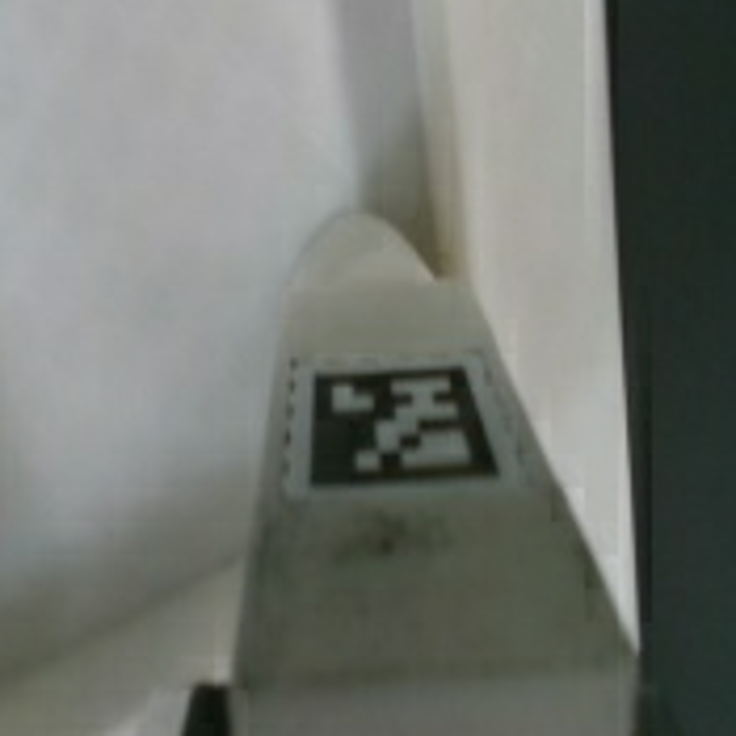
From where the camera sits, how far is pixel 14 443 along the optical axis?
0.443 ft

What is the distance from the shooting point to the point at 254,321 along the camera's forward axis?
13.9 cm

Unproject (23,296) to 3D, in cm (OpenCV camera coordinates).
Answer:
(-6.8, -0.8, 13.1)

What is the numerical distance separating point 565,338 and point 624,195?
0.123ft

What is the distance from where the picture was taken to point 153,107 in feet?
0.423

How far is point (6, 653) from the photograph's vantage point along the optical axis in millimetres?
141

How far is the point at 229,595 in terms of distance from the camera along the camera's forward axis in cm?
13.8

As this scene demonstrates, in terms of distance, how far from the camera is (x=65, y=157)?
0.128 m

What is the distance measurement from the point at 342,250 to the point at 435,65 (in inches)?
1.05

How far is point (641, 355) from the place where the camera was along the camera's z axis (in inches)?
6.14

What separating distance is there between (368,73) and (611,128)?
54mm

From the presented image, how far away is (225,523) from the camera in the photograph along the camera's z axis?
0.475 feet

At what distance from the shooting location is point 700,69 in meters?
0.147

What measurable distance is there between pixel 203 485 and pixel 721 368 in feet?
0.398

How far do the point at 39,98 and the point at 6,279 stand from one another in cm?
2.1

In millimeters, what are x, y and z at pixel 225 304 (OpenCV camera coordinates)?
(-30, -7, 137)

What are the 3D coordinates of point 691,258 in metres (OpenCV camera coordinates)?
(0.074, -0.014, 0.154)

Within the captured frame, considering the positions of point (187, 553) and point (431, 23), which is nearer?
point (431, 23)

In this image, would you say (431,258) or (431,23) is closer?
(431,23)

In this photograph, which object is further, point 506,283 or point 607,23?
point 607,23

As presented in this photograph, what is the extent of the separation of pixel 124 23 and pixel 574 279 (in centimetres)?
8.8
